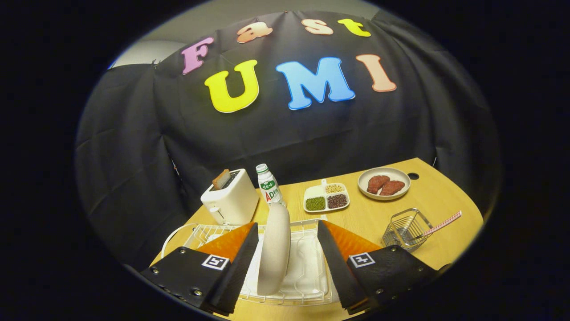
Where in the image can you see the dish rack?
(307,285)

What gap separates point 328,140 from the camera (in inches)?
27.13

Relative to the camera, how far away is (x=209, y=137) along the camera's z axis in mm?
668

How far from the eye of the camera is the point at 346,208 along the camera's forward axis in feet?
1.243

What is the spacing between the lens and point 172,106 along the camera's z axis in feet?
1.928

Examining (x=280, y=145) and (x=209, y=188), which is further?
(x=280, y=145)

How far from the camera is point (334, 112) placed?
64.5 cm

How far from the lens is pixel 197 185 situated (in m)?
0.763

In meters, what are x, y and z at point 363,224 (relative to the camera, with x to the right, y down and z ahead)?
(0.187, 0.165, 0.304)

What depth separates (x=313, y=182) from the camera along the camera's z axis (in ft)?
1.861

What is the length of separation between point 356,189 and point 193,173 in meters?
0.845

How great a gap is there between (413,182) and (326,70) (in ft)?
2.302

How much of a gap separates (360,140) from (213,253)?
772 millimetres

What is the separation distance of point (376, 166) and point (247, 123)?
28.44 inches

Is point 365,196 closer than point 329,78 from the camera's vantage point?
Yes

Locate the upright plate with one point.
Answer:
(275, 250)

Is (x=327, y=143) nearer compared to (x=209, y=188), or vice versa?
(x=209, y=188)

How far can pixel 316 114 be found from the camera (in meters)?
0.650

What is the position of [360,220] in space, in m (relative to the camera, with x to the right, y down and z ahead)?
(0.183, 0.159, 0.319)
